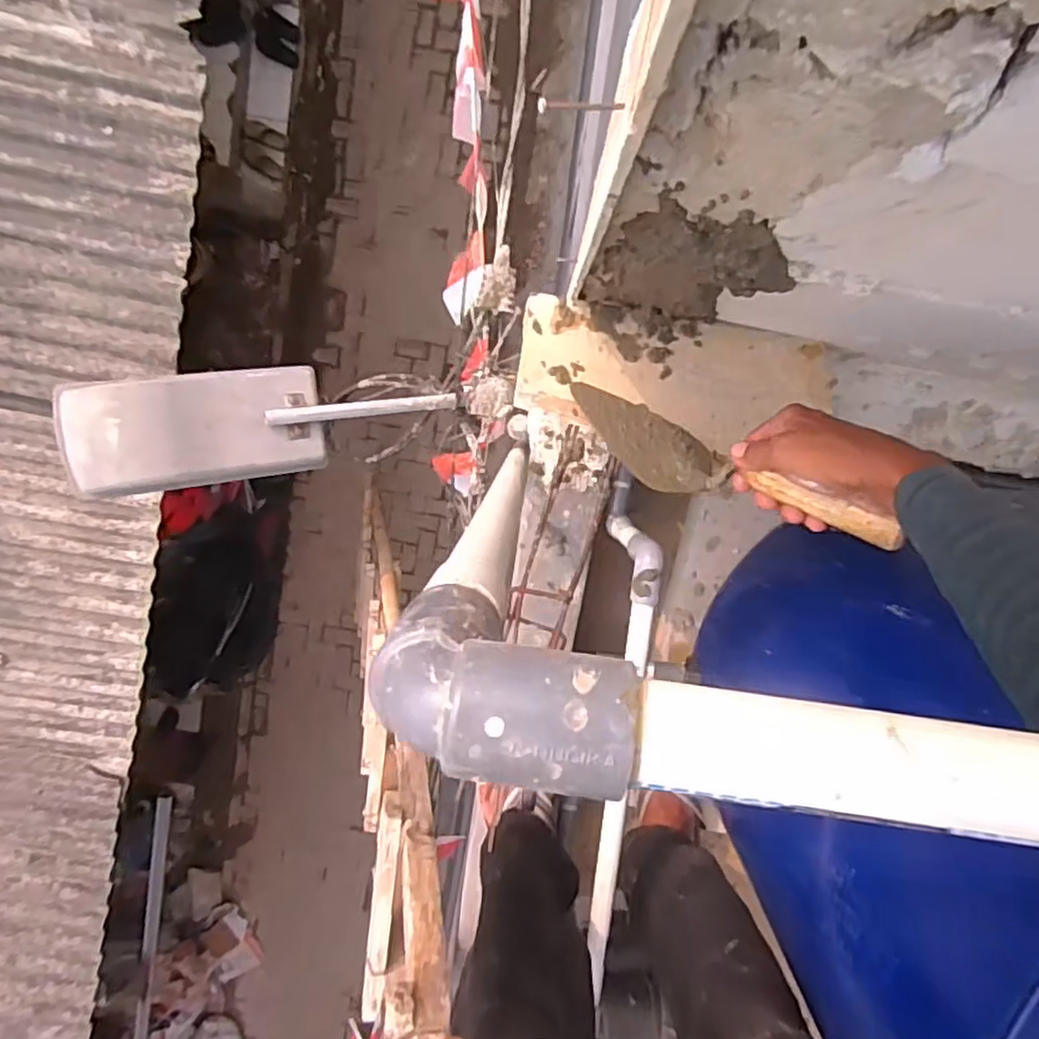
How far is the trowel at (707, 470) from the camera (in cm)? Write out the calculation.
Opposite edges: (572, 397), (902, 546)
Real span ~ 31.5 cm
Span in pixels = sqrt((902 - 572)**2 + (546 - 397)**2) = 362 px
Focal length ~ 690 px
Depth = focal length * real span / span in pixels = 690 * 31.5 / 362 = 60.0 cm
